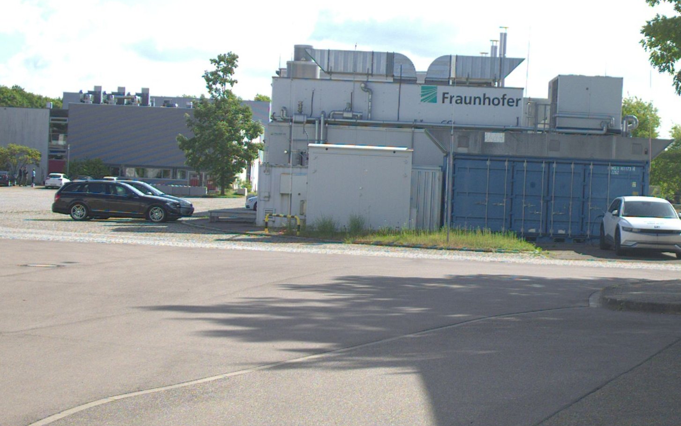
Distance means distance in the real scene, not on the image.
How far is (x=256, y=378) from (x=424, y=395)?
1.82 metres

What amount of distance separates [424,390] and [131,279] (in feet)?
36.7

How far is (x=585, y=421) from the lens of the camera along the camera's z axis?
1065cm

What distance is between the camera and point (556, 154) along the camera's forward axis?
48.2 meters

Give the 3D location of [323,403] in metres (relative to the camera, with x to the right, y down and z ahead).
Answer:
(-0.12, 1.36, 11.55)

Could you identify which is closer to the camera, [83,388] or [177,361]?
[83,388]

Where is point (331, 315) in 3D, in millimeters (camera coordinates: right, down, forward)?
(-108, 1199, 18859)

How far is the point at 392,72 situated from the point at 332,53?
7.09 feet

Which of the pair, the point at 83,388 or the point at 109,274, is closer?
the point at 83,388

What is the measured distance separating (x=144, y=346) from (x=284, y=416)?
436cm

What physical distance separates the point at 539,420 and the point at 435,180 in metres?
40.3

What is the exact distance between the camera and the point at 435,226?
166 ft

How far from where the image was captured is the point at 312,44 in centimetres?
5877

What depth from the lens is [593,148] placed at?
158ft

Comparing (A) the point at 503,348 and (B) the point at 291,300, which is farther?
(B) the point at 291,300

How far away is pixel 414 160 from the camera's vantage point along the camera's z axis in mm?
47763

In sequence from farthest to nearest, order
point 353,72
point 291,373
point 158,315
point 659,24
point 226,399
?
point 353,72, point 659,24, point 158,315, point 291,373, point 226,399

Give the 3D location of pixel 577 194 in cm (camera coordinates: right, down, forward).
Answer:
(714, -54, 4828)

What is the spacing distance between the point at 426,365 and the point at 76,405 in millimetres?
3921

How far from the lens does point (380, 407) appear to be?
442 inches

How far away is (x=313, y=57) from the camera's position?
58713mm

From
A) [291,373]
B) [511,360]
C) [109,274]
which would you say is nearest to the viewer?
[291,373]

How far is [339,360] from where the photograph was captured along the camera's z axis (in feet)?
48.1
